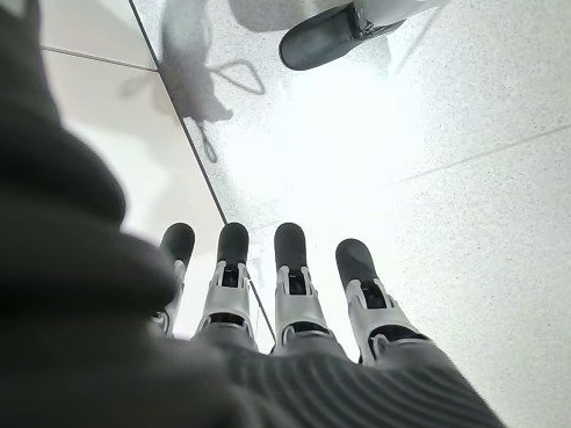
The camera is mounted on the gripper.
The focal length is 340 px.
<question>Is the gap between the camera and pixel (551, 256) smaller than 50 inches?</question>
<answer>Yep.</answer>
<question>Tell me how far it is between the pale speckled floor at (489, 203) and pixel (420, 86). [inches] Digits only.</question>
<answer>8.1</answer>
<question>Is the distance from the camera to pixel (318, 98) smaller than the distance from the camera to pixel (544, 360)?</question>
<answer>Yep.</answer>
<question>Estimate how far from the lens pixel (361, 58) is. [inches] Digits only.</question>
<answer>20.2</answer>
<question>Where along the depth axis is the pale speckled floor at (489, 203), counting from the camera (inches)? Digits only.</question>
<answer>22.7</answer>
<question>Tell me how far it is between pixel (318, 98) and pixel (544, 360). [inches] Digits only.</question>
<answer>23.2</answer>
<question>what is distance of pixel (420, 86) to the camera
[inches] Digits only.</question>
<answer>20.7</answer>
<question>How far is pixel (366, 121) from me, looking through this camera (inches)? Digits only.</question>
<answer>21.1</answer>
